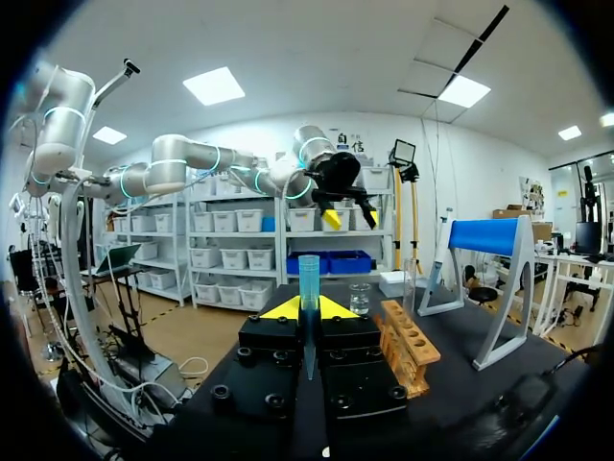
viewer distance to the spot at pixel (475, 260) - 7.1 feet
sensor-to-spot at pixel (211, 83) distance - 5.3 feet
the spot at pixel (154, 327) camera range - 4.7 feet
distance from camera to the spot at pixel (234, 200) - 8.0 feet
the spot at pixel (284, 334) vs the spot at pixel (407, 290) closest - the spot at pixel (284, 334)
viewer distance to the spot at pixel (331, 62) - 5.1 feet
